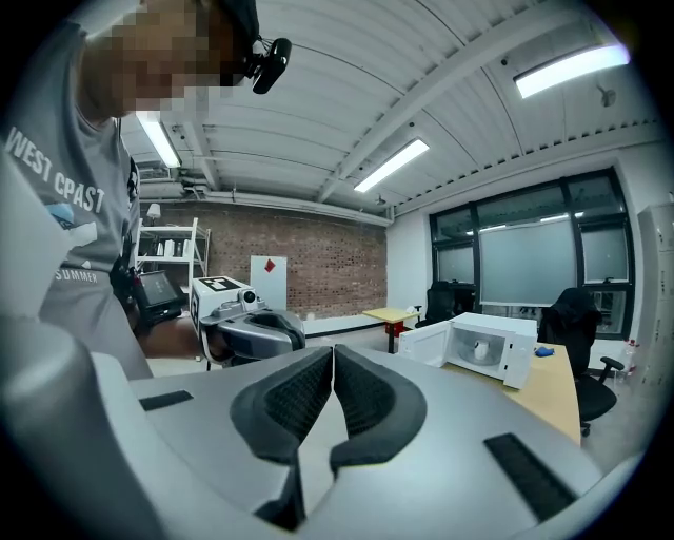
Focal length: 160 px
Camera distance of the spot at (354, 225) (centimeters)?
The depth is 368.7 cm.
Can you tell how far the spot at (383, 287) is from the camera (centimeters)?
Looks like 398.8 cm.
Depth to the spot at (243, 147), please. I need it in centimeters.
About 165.1 cm.
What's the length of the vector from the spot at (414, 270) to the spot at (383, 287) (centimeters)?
Close to 94.7 cm.
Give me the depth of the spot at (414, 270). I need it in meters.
3.324 m or so.
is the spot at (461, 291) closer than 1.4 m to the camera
No.
